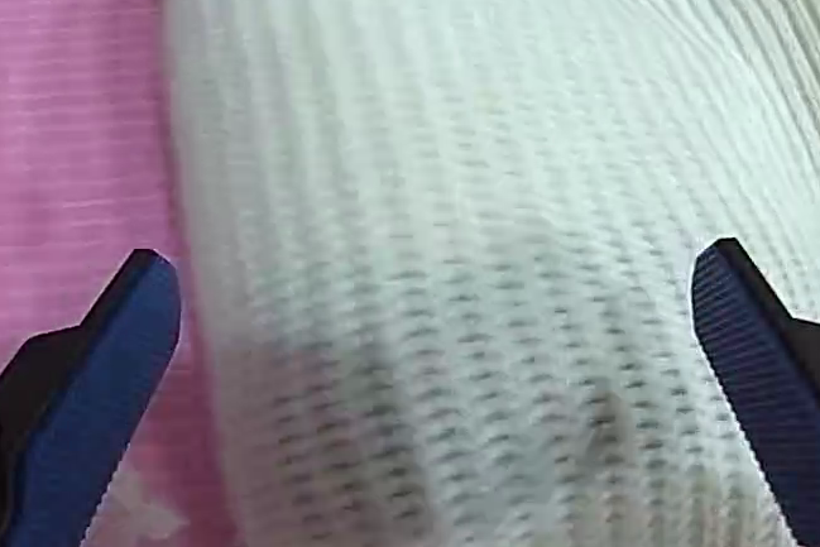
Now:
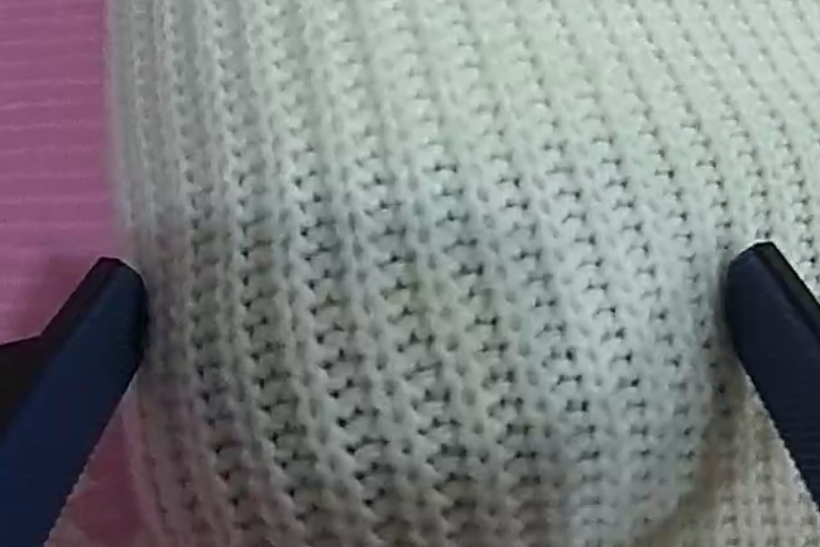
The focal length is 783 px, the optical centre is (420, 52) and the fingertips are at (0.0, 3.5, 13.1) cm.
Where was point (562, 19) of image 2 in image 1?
[539, 138]
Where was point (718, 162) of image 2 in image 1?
[662, 252]
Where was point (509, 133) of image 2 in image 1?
[502, 233]
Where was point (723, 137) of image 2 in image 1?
[664, 233]
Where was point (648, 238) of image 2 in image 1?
[611, 306]
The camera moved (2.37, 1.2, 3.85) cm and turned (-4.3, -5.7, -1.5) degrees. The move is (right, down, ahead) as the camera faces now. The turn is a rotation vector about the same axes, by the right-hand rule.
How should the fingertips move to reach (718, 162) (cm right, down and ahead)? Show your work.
Match in image 1: (662, 252)
Lens distortion: too large to triangulate
Depth by eye ≈ 12.9 cm
Right of the camera ≈ 5.2 cm
Down from the camera ≈ 1.9 cm
From the fingertips = (right, down, depth) - fingertips = (5.2, 1.9, 12.9) - (0.0, 3.5, 13.1) = (5.2, -1.6, -0.2) cm
Would closing now pinch that exact spot? no
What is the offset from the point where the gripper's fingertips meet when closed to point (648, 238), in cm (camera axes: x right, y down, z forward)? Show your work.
Match in image 1: (611, 306)
Lens distortion: too large to triangulate
Depth by eye ≈ 11.9 cm
Right of the camera ≈ 3.7 cm
Down from the camera ≈ 3.0 cm
From the fingertips = (right, down, depth) - fingertips = (3.7, 3.0, 11.9) - (0.0, 3.5, 13.1) = (3.7, -0.5, -1.2) cm
Would closing now pinch that exact spot? maybe
